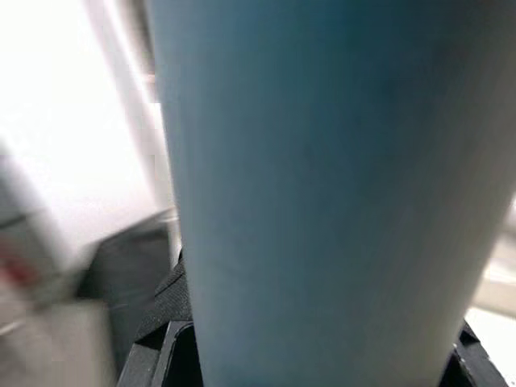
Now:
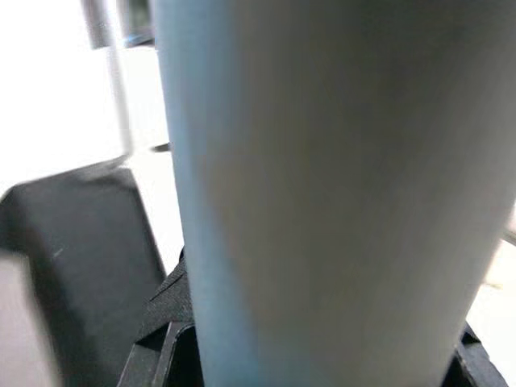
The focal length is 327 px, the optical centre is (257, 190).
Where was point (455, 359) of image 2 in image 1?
on the gripper
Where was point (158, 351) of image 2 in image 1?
on the gripper
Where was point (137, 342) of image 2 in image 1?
on the gripper
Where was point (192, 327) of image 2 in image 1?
on the gripper
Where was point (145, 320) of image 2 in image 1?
on the gripper
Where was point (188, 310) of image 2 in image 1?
on the gripper
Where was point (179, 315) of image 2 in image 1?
on the gripper
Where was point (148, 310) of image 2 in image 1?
on the gripper
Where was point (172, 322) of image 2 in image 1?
on the gripper
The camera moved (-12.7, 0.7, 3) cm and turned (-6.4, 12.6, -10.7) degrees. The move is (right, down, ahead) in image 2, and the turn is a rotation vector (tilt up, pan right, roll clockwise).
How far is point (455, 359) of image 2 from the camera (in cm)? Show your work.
Match in image 1: it moves with the camera, so can't triangulate
Depth ≈ 6.4 cm
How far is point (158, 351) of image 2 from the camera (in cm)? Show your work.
Match in image 1: it moves with the camera, so can't triangulate
Depth ≈ 6.3 cm
